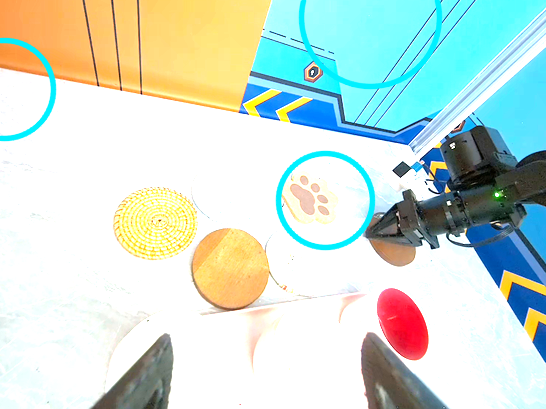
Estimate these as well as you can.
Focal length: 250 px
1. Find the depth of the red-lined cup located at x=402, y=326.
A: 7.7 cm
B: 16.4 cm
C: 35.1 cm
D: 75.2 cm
C
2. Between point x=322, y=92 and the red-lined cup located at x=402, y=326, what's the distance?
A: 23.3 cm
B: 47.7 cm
B
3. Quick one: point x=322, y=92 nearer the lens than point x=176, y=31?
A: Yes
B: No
B
